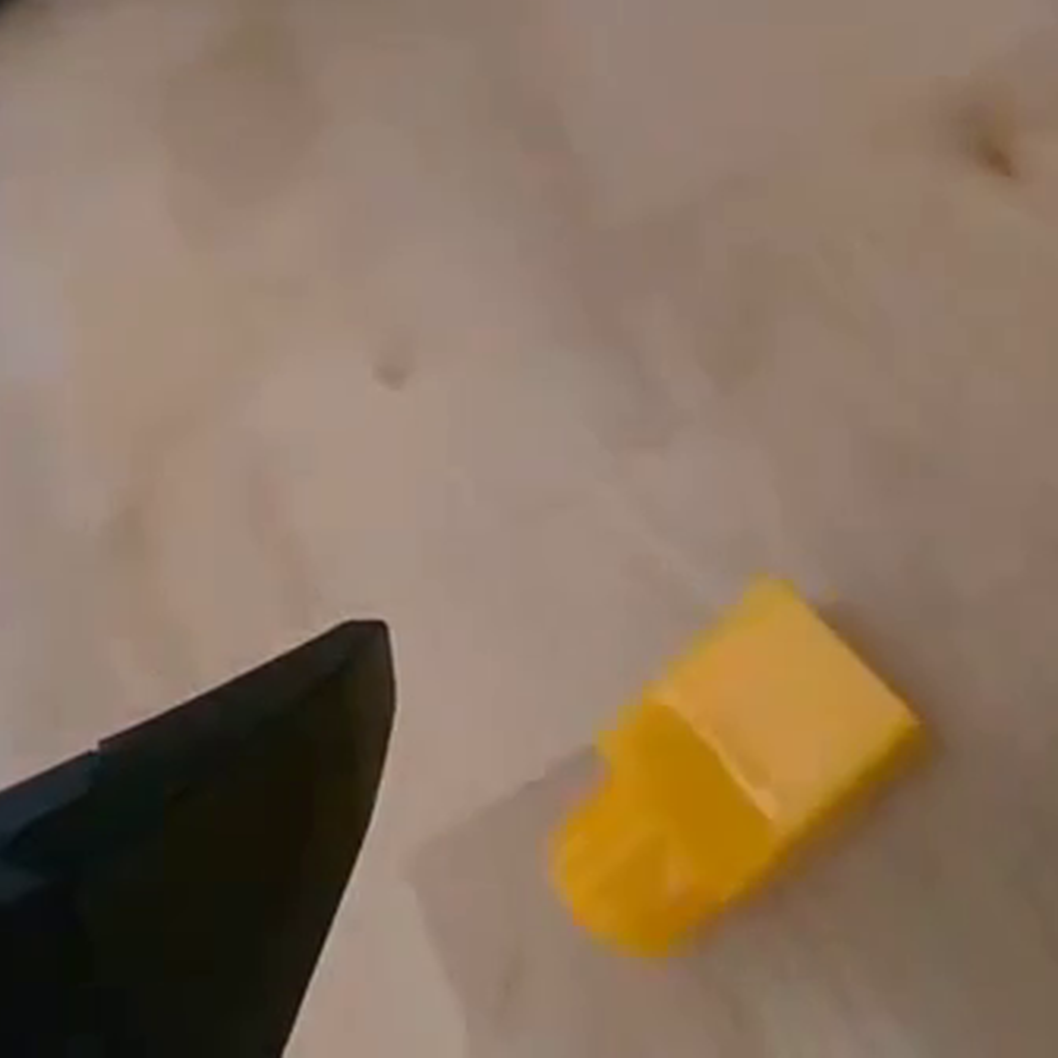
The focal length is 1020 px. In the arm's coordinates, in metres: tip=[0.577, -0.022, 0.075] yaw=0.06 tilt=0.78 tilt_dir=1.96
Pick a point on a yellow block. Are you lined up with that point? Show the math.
Yellow block: at (769, 728)
Spot straight below the gripper: (834, 733)
Error right in the image ≈ -0.009 m
Error up in the image ≈ 0.002 m
Image right, in the arm's axes = (cos(yaw), sin(yaw)) = (cos(0.06), sin(0.06)) = (0.998, 0.060)
Image up, in the arm's axes = (-sin(yaw), cos(yaw)) = (-0.060, 0.998)
Move = error right × image right + error up × image up = -0.009 × (0.998, 0.060) + 0.002 × (-0.060, 0.998) = (-0.009, 0.001) m
New position = tip + move = (0.577, -0.022) + (-0.009, 0.001) = (0.568, -0.021) m
Distance to move = √((-0.009)² + 0.001²) = 0.009 m
Lined up (within 0.02 m)? 0.009 < 0.02, so yes
